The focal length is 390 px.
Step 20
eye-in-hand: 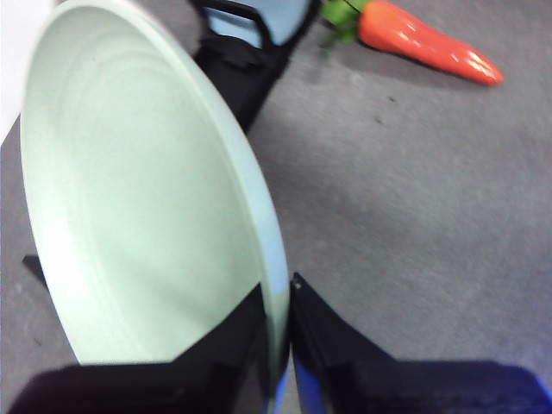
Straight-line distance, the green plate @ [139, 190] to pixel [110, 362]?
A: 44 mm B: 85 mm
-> B: 85 mm
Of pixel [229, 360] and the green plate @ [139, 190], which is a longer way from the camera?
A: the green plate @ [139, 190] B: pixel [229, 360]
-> A: the green plate @ [139, 190]
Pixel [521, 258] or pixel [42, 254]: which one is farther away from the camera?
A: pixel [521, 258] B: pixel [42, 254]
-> A: pixel [521, 258]
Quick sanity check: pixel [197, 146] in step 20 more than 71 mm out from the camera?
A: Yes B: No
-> A: Yes
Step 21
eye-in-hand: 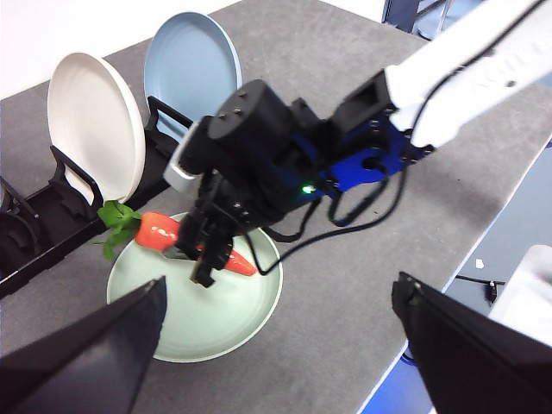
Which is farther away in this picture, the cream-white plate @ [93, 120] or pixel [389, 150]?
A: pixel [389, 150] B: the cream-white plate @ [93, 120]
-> B: the cream-white plate @ [93, 120]
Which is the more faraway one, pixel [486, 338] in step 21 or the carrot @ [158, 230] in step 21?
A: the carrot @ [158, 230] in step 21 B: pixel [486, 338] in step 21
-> A: the carrot @ [158, 230] in step 21
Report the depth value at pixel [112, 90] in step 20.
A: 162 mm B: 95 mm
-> A: 162 mm
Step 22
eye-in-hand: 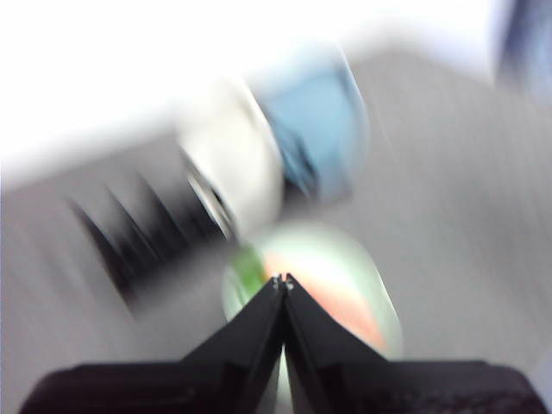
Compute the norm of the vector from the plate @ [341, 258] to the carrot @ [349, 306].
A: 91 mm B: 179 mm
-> A: 91 mm
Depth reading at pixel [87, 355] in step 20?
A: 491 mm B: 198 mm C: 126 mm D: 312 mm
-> B: 198 mm
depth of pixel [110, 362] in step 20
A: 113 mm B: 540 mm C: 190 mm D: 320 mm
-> C: 190 mm
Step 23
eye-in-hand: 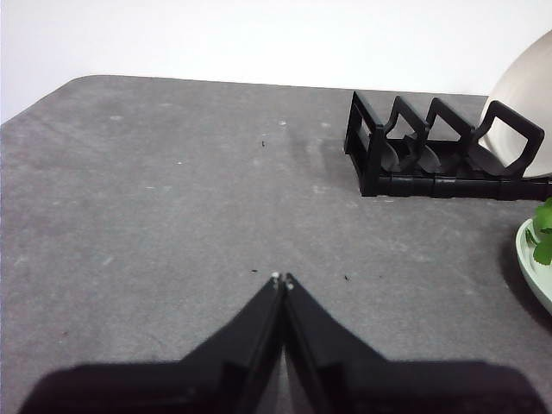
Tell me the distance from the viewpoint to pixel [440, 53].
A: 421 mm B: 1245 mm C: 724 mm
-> C: 724 mm
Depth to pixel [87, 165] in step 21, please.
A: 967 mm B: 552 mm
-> B: 552 mm
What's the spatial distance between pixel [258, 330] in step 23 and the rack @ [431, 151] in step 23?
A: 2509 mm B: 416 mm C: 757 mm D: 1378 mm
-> B: 416 mm
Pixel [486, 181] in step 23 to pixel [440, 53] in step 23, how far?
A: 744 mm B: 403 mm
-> B: 403 mm
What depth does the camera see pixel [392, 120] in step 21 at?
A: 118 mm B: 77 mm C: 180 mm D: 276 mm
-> D: 276 mm
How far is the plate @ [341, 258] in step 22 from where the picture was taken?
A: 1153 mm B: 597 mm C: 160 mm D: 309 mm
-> B: 597 mm
